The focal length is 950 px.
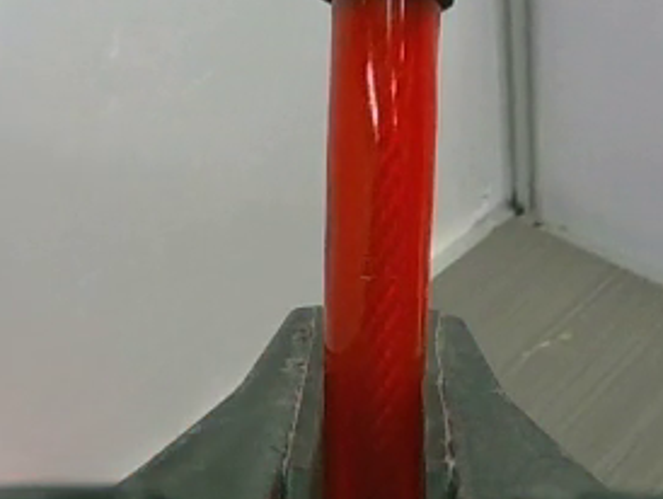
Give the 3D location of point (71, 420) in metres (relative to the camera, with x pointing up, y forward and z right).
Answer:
(-0.139, 0.788, -0.211)

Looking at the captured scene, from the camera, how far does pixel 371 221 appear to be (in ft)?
0.34

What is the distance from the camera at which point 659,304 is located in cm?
93.1

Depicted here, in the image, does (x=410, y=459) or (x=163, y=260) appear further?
(x=163, y=260)

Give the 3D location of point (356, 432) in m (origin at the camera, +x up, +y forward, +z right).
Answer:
(-0.021, 0.109, 0.003)

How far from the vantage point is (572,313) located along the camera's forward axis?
941mm

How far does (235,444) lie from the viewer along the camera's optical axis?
0.09 meters

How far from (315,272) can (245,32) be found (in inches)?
10.42

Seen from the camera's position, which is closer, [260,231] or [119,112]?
[119,112]

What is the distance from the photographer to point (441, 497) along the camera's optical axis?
0.270 ft

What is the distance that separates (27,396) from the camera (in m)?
0.75

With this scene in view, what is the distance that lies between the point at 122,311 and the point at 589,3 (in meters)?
0.52

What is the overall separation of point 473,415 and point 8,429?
2.330ft

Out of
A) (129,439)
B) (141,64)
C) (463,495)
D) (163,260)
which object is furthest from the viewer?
(129,439)

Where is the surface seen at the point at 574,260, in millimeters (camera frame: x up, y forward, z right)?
(-11, 1001, 259)

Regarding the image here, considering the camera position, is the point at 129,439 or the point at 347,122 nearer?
the point at 347,122

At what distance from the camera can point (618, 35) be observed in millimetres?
897

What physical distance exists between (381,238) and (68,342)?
689 millimetres

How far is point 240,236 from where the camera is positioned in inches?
33.12

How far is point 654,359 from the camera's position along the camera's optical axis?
34.51 inches

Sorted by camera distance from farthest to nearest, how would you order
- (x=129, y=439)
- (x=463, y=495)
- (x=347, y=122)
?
(x=129, y=439) → (x=347, y=122) → (x=463, y=495)

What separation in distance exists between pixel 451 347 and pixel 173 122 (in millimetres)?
645

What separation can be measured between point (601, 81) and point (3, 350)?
0.61 metres
